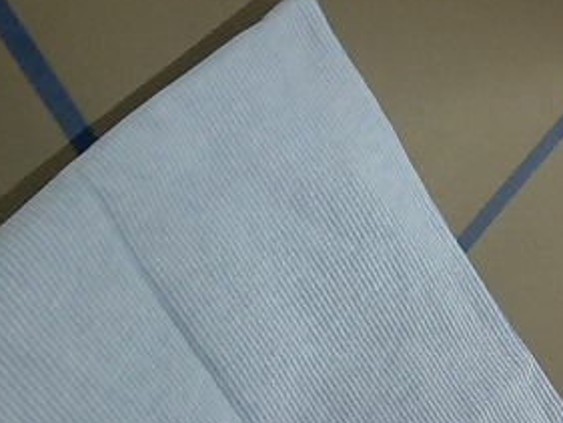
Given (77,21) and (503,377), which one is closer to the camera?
(77,21)

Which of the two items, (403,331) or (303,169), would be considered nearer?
(303,169)

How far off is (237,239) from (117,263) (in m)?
0.057

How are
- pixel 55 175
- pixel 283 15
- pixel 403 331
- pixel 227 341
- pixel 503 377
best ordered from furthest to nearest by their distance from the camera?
1. pixel 503 377
2. pixel 403 331
3. pixel 283 15
4. pixel 227 341
5. pixel 55 175

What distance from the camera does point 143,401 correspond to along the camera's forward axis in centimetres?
35.5

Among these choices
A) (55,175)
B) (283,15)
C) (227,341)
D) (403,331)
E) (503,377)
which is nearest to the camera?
(55,175)

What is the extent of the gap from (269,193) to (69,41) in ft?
0.350

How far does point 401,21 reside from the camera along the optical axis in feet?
1.474

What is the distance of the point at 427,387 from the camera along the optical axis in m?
0.449

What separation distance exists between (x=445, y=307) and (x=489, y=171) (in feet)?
0.253

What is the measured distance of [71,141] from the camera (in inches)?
13.50

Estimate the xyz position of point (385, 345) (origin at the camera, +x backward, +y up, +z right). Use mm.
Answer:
(-432, -61, 47)

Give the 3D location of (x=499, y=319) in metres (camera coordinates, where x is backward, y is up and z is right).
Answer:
(-0.483, -0.055, 0.111)

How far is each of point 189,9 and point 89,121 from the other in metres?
0.066

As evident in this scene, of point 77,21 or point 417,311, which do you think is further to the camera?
point 417,311

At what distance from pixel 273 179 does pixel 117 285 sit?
86mm

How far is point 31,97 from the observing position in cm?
33.3

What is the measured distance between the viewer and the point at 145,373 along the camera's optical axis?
355mm

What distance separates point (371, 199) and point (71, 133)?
15.0 centimetres

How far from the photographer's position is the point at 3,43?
0.327m

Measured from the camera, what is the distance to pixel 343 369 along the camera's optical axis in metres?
0.413

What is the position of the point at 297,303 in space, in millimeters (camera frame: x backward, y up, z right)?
(-398, -39, 7)

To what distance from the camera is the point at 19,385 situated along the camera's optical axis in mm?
328
